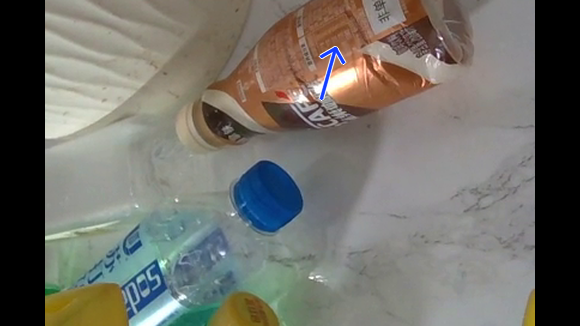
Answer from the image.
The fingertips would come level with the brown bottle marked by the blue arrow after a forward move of 118 mm.
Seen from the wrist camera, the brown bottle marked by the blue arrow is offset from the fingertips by 3 mm right.
